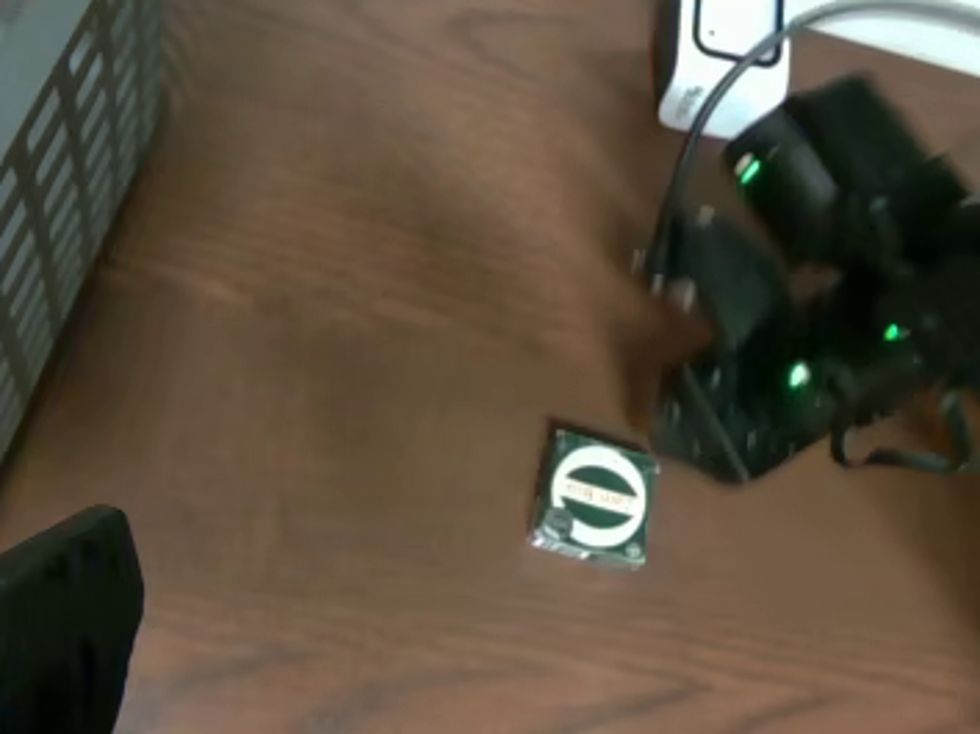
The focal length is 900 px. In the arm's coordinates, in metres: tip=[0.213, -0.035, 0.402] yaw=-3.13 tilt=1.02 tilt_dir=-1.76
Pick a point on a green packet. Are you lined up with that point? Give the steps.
Green packet: at (599, 477)
Where the gripper would land if lowered vertically: (295, 722)
Error right in the image ≈ 0.152 m
Error up in the image ≈ 0.129 m
Image right, in the arm's axes = (cos(yaw), sin(yaw)) = (cos(-3.13), sin(-3.13)) = (-1.000, -0.012)
Image up, in the arm's axes = (-sin(yaw), cos(yaw)) = (0.012, -1.000)
Move = error right × image right + error up × image up = 0.152 × (-1.000, -0.012) + 0.129 × (0.012, -1.000) = (-0.150, -0.131) m
New position = tip + move = (0.213, -0.035) + (-0.150, -0.131) = (0.063, -0.166) m
Distance to move = √((-0.150)² + (-0.131)²) = 0.199 m
Lined up (within 0.02 m)? 0.199 ≥ 0.02, so no
